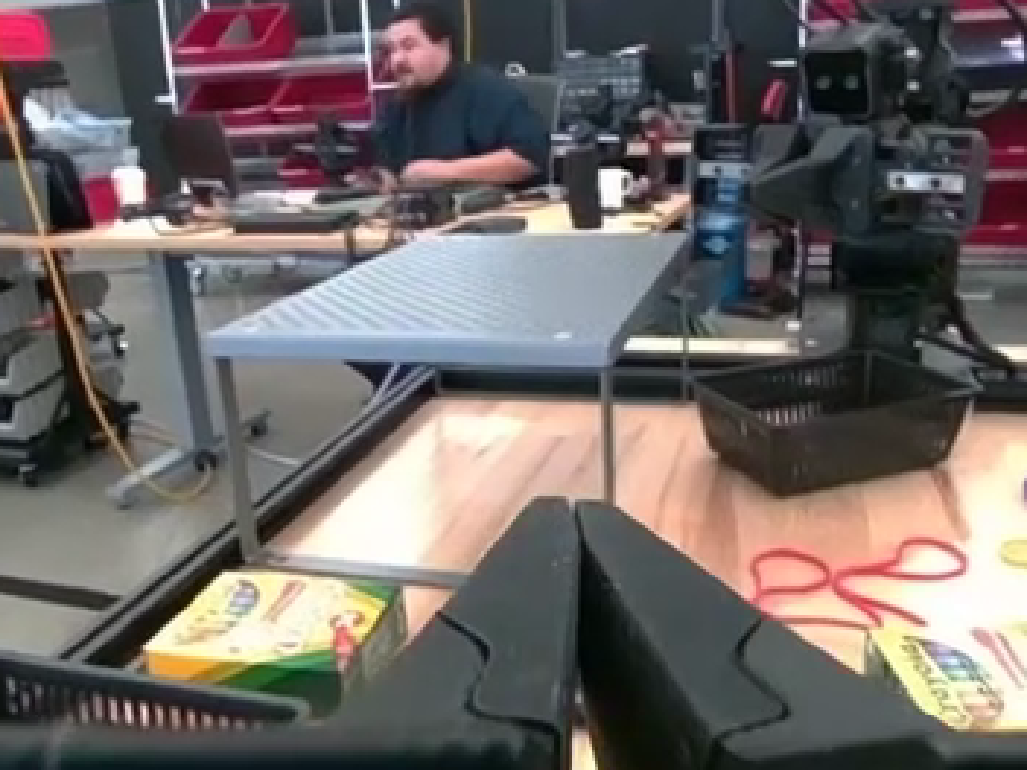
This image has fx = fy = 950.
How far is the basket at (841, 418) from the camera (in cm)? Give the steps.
Real span ≈ 17.0 cm
Edges: (706, 440), (974, 396)
Apparent span = √((974 − 706)² + (440 − 396)²) = 272 px
Distance = focal length × real span / apparent span = 950 × 17.0 / 272 = 59.4 cm
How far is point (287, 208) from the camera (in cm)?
242.7
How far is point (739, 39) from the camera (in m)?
3.853
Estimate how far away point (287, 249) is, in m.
2.137
